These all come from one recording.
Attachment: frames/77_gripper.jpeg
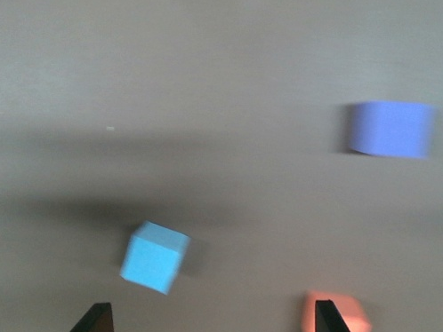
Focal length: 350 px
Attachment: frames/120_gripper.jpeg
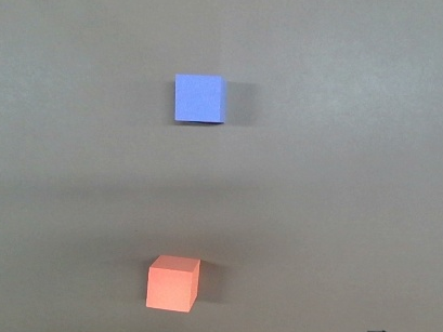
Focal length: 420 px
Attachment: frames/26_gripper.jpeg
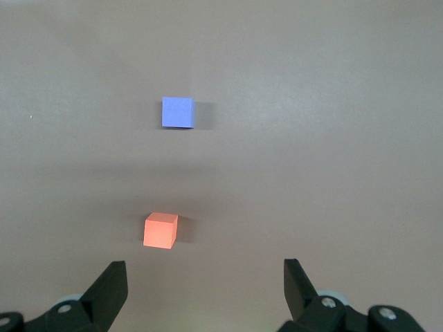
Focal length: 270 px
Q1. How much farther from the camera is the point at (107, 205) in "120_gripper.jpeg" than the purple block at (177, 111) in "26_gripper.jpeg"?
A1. 4.3 inches

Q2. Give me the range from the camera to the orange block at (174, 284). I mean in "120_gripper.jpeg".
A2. 23.1 inches

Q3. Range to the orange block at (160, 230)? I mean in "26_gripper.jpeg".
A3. 23.0 inches

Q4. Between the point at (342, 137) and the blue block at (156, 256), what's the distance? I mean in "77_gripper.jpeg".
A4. 10.9 inches

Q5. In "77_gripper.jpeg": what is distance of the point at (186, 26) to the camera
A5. 17.2 inches

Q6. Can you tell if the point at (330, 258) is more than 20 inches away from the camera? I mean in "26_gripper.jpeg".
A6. yes

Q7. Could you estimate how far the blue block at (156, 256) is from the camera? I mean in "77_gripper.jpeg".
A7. 16.3 inches

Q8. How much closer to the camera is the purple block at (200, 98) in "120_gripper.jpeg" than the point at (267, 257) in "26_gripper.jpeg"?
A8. 3.8 inches

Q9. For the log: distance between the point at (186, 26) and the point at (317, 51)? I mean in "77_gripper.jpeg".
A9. 6.5 inches

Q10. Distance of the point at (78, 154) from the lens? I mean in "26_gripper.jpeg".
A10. 24.7 inches

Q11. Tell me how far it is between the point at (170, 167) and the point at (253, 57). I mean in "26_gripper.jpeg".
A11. 12.2 inches

